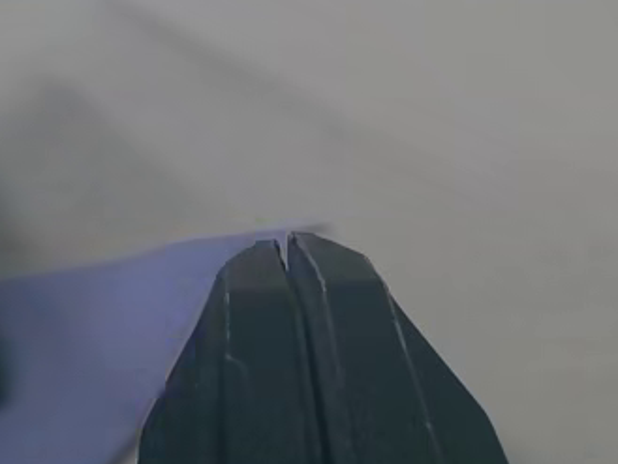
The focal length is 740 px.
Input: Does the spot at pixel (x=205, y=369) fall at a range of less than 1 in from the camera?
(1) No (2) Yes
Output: (1)
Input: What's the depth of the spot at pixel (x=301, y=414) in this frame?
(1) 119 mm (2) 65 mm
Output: (2)
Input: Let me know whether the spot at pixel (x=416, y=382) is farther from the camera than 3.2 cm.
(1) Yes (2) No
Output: (1)
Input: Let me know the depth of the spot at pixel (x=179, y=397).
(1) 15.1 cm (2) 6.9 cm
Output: (2)
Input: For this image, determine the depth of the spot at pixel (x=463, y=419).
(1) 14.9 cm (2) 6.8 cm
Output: (2)
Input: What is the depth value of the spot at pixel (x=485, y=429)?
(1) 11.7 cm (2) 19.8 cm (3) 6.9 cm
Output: (3)
